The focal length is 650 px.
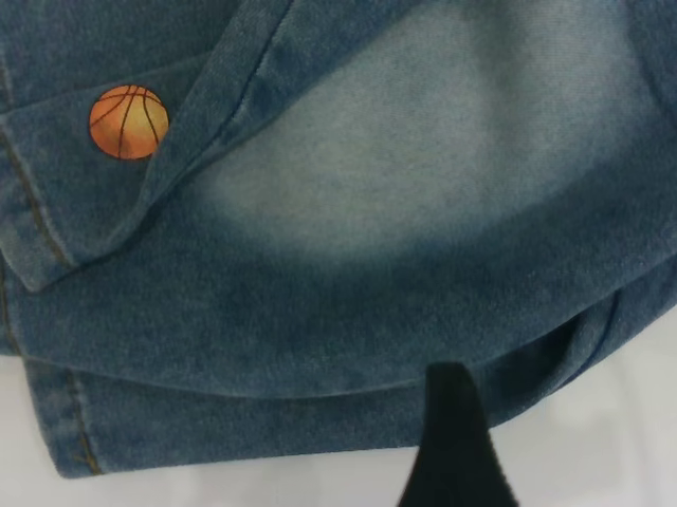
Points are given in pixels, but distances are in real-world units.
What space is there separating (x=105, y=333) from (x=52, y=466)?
1.87 inches

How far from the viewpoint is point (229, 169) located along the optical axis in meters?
0.232

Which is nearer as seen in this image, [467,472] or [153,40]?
[467,472]

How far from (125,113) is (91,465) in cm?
12.3

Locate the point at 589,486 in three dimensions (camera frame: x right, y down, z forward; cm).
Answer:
(8.3, 7.7, 22.3)

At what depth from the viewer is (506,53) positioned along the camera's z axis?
0.240m

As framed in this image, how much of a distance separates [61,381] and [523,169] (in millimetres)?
176

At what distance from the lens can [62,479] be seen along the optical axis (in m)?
0.218

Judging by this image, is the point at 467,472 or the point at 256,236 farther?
the point at 256,236

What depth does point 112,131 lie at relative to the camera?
0.769 ft

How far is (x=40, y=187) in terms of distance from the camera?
0.229 metres

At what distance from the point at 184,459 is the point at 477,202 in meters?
0.134

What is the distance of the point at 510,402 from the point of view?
0.733ft

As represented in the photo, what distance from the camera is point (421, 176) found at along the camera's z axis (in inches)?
9.15

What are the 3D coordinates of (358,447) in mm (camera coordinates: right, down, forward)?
(4, 64, 220)

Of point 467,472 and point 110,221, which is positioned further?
point 110,221

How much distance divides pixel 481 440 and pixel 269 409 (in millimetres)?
134

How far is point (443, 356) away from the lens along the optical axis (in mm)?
218

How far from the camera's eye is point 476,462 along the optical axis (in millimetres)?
91

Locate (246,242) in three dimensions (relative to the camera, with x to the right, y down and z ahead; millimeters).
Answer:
(-35, -6, 229)

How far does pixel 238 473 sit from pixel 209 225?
0.282ft
